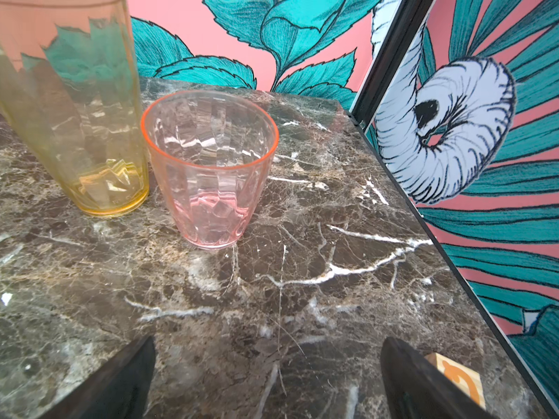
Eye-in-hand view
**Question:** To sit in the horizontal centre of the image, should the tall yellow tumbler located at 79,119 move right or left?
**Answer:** right

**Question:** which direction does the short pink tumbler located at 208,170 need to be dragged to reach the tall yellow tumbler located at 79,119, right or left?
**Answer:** left

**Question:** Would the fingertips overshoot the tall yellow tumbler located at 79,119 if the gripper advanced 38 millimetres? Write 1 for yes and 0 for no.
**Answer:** 0

